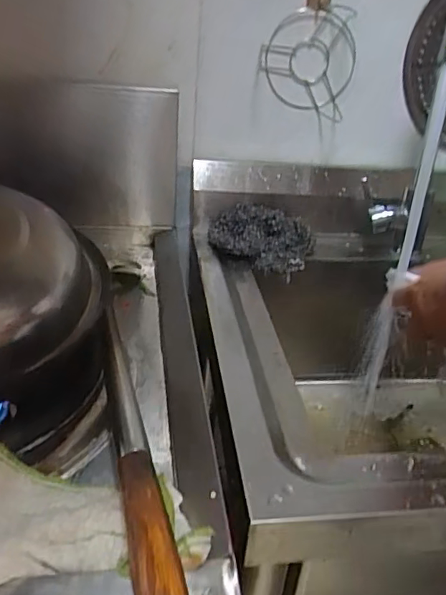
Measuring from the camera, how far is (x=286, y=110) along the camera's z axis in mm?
812

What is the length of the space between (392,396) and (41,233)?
2.188 feet

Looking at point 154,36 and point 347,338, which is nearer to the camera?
point 154,36

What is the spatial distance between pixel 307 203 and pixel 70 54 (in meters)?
0.44

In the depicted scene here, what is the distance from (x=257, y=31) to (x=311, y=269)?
0.35 metres

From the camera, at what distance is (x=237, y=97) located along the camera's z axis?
2.659ft

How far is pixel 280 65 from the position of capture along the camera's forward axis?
2.521 feet

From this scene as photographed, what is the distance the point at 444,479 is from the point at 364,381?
279 millimetres

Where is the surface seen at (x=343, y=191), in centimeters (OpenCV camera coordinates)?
(19.1, -16.6, 83.4)

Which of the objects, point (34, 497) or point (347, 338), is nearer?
point (34, 497)

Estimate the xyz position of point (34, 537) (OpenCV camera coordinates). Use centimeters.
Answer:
(-12.0, 15.2, 33.1)

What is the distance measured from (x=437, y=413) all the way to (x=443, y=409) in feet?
0.05

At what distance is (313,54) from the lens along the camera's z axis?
763 mm

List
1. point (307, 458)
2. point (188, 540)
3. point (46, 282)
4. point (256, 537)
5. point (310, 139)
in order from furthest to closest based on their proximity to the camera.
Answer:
point (310, 139), point (46, 282), point (307, 458), point (256, 537), point (188, 540)

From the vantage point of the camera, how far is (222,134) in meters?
0.85

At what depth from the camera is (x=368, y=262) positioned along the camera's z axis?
81.0cm

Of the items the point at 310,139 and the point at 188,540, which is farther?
the point at 310,139

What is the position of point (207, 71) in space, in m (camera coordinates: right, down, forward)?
(-0.022, -0.331, 0.785)

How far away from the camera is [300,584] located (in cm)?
54.1

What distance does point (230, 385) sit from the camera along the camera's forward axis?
514 mm

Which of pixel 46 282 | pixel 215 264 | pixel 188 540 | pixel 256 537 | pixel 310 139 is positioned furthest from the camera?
pixel 310 139

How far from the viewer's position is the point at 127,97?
2.261 ft

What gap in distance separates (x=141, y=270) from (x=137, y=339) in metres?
0.16
